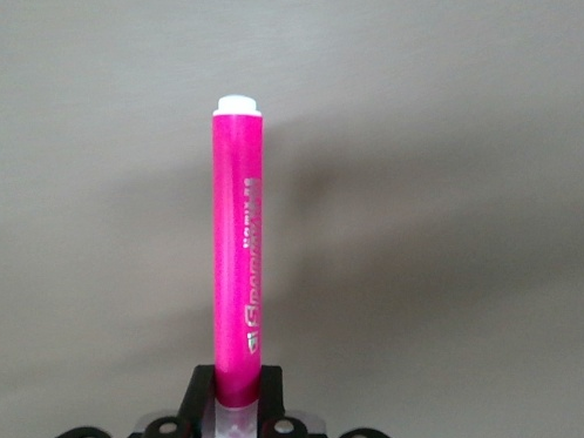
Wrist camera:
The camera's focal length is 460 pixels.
From the image, the width of the pink marker is estimated at 1.4 cm.
The longest measurement of the pink marker is around 9.7 cm.
